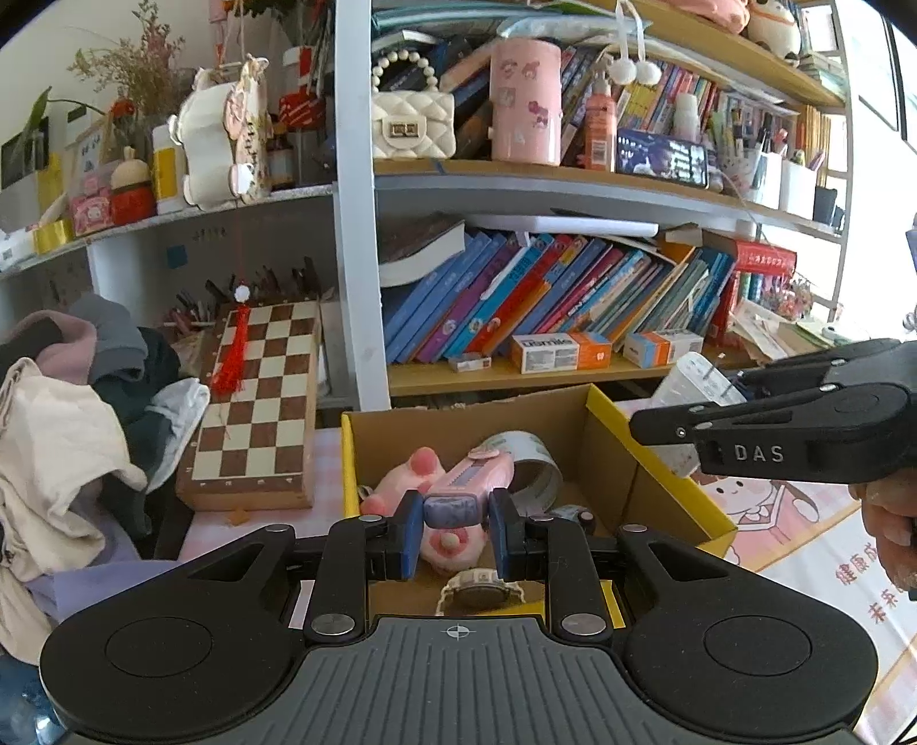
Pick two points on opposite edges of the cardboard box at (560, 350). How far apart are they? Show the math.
Physical size ≈ 5.5 cm
Edge pixels: (560, 333), (562, 370)
Size in pixels = √((562 - 560)² + (370 - 333)²) = 37 px
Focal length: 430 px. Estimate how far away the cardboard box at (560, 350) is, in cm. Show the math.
Distance from the camera = focal length × physical size / size in pixels = 430 × 5.5 / 37 = 63.9 cm
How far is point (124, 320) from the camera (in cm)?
41.0
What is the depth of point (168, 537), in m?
0.33
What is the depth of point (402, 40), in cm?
35.1
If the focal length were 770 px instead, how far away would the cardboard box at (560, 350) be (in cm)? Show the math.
Distance from the camera = focal length × physical size / size in pixels = 770 × 5.5 / 37 = 114.5 cm
